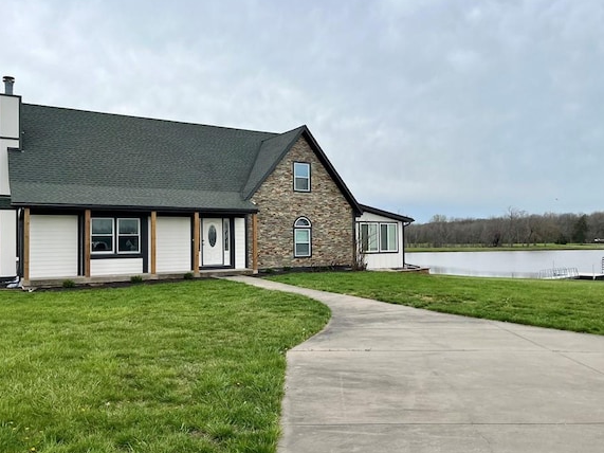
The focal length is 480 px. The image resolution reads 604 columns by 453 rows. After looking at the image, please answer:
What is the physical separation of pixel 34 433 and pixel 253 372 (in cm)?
225

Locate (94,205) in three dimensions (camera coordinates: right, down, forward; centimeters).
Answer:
(-708, -71, 1660)

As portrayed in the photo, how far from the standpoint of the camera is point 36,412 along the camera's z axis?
13.9 ft

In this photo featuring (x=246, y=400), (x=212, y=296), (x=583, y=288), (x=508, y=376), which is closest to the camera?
(x=246, y=400)

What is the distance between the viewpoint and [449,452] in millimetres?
3462

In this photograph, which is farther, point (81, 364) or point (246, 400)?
point (81, 364)

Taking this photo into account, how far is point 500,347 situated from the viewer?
6.85 m

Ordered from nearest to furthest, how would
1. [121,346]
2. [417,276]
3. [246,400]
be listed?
[246,400], [121,346], [417,276]

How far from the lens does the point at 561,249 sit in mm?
70617

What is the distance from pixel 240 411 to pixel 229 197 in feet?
54.4

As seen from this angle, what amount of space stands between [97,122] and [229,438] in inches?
790

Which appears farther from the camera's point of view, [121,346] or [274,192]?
[274,192]

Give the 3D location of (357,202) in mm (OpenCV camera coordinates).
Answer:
(2648, -1145, 23112)

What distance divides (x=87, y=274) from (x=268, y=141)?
36.5ft

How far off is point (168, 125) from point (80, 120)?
3876 millimetres

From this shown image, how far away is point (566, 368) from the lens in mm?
5751

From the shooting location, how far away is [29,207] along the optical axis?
15.7 metres

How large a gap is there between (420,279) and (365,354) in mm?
11657

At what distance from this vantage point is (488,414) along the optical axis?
4.21 metres

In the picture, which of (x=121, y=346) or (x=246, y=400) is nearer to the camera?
(x=246, y=400)

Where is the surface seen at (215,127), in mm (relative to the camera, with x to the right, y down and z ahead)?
(-4324, -4935, 24085)

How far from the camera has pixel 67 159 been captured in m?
18.5

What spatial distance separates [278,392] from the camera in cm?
477
